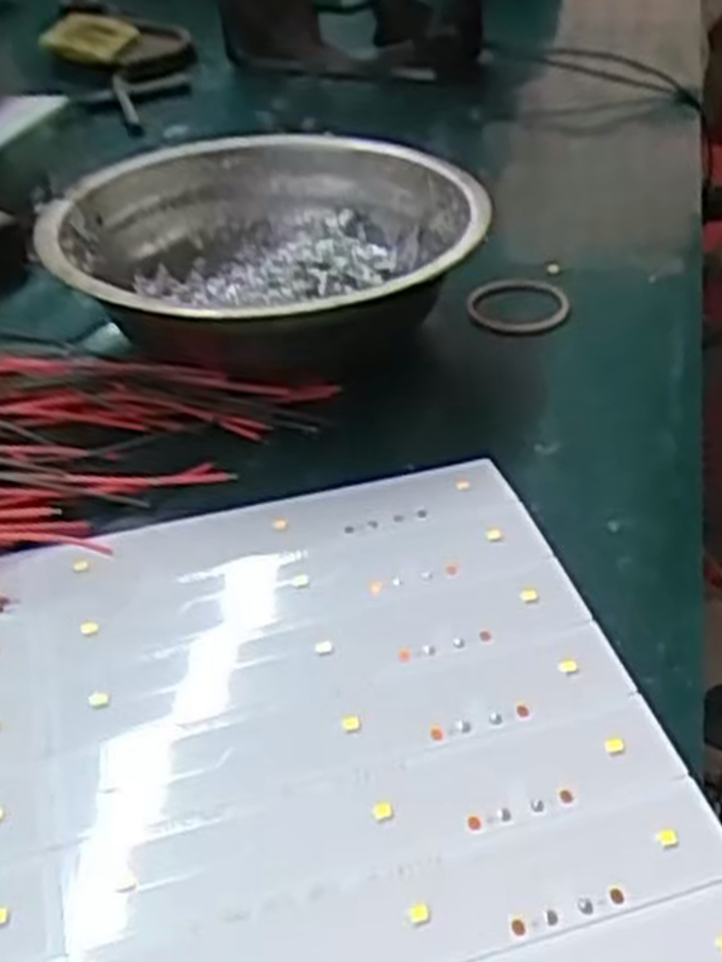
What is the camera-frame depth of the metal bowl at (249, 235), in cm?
35.6
